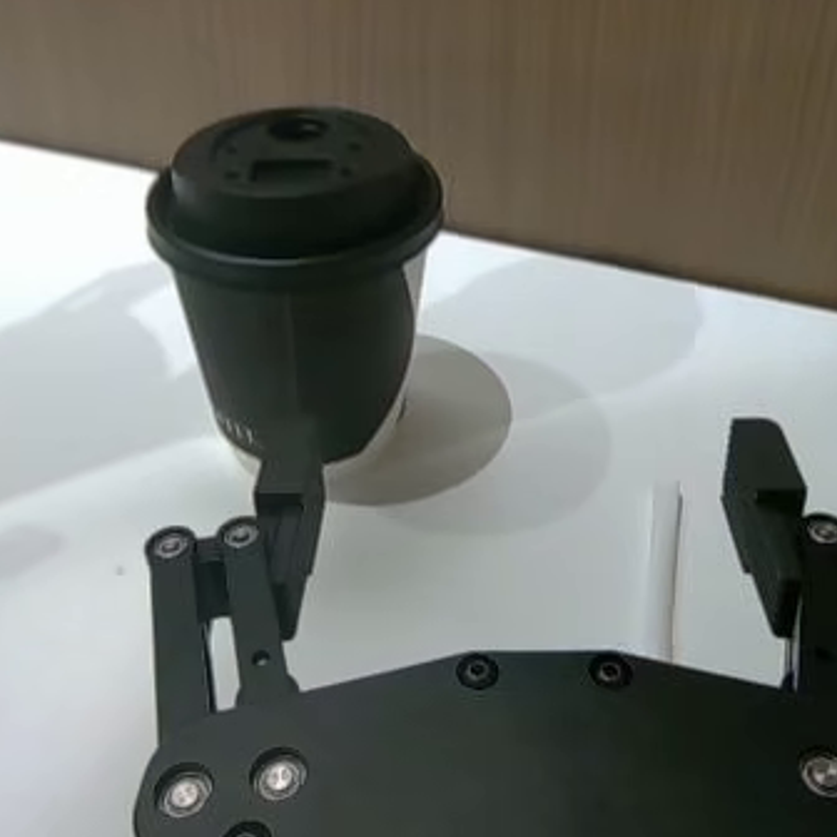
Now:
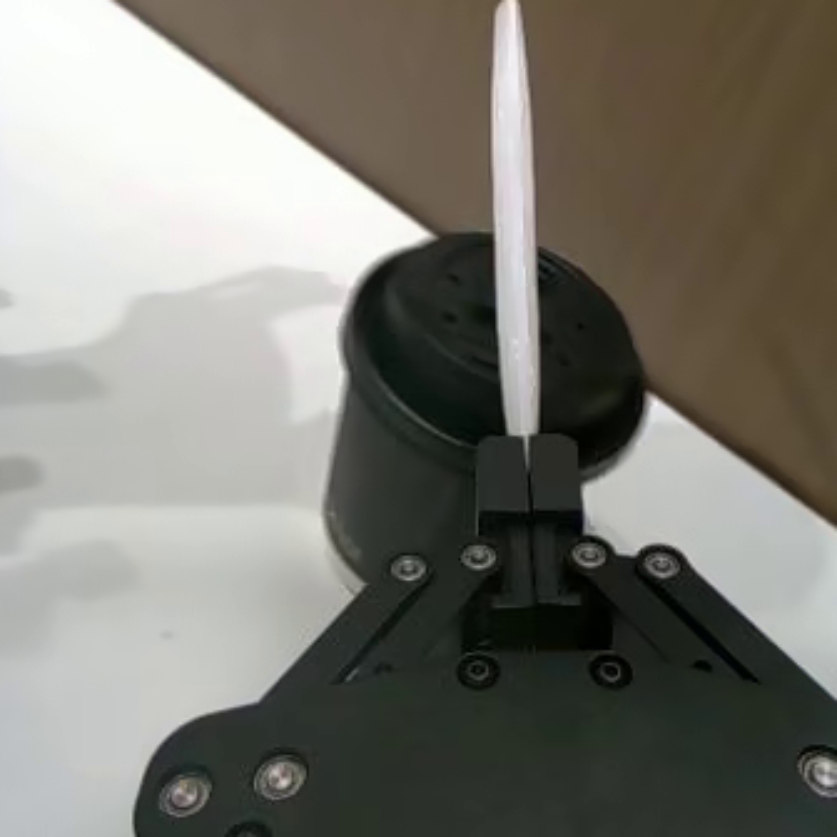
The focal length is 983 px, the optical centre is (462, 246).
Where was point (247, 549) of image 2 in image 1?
[160, 483]
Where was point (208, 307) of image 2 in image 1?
[63, 320]
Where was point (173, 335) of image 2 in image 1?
[36, 351]
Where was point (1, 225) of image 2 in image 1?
out of view
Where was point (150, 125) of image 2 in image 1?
out of view
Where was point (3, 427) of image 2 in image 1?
out of view
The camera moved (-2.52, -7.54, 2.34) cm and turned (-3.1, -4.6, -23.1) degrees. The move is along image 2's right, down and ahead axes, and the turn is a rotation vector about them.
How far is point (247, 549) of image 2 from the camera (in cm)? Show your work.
In image 1: (160, 483)
Lens distortion: small
Corrected for the turn = (160, 483) rotated by (3.1, 4.6, 23.1) degrees = (189, 307)
Shift in y = 307 - 549 = -242 px
Pixels from centre = 307 - 246 = 61 px
Depth = (focal length * move down - pixels from centre * move ahead) / shift = (983 * (-7.54) - 61 * 2.34) / (-242) = (-7411.82 - 142.74) / (-242) = -7554.56 / (-242) = 31.2 cm
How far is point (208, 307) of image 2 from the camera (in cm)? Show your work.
In image 1: (63, 320)
Lens distortion: small
Corrected for the turn = (63, 320) rotated by (3.1, 4.6, 23.1) degrees = (163, 124)
Shift in y = 124 - 307 = -183 px
Pixels from centre = 124 - 246 = -122 px
Depth = (focal length * move down - pixels from centre * move ahead) / shift = (983 * (-7.54) - (-122) * 2.34) / (-183) = (-7411.82 - (-285.48)) / (-183) = -7126.34 / (-183) = 38.9 cm
